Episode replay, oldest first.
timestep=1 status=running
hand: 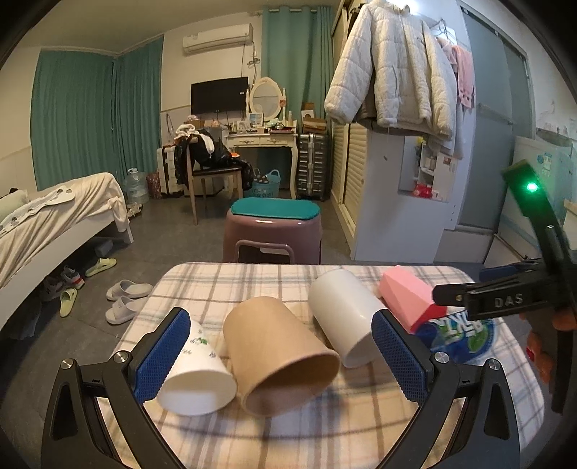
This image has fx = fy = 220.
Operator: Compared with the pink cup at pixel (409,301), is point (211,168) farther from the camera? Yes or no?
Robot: yes
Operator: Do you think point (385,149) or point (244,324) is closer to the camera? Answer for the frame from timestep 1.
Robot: point (244,324)
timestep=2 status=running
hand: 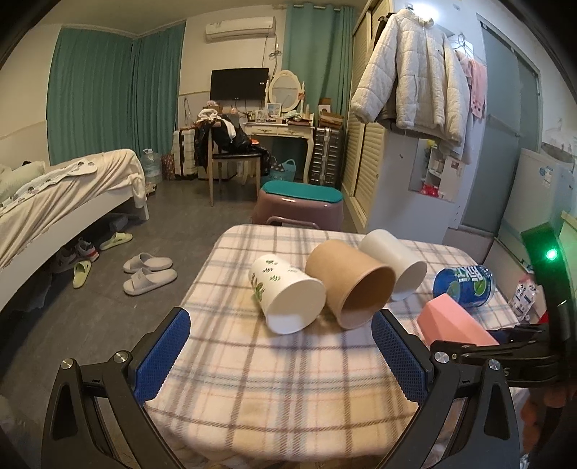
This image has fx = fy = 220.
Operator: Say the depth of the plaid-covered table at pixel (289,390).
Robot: 17.7 cm
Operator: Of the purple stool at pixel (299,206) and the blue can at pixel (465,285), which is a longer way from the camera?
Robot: the purple stool
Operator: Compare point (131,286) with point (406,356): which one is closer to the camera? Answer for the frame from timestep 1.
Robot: point (406,356)
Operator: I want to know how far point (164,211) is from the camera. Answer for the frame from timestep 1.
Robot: 208.7 cm
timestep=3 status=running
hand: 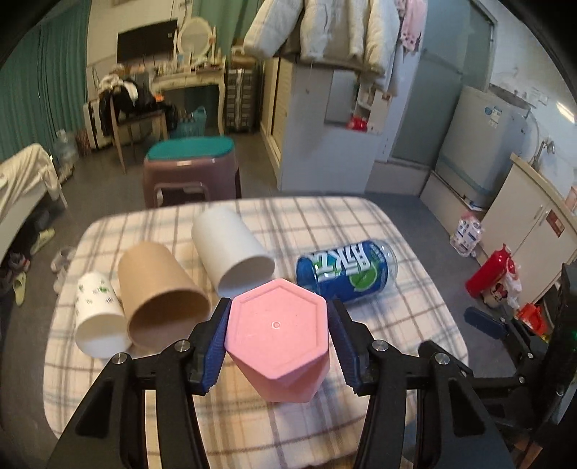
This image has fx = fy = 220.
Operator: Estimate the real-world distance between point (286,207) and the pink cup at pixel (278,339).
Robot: 31.5 cm
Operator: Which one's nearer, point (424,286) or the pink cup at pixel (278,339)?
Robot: the pink cup at pixel (278,339)
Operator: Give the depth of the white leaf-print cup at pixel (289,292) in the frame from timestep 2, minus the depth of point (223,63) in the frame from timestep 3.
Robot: -137.2 cm
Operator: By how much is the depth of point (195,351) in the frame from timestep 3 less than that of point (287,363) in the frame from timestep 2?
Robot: 12.9 cm
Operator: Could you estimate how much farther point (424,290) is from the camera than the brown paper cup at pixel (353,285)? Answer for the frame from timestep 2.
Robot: 10.2 cm
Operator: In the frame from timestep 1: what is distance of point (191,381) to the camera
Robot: 14.0 cm
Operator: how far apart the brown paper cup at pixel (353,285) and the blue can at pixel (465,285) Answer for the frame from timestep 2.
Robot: 18.9 cm
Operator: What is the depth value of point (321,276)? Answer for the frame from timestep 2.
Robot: 24.8 cm
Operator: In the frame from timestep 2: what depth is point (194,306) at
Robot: 25.7 cm
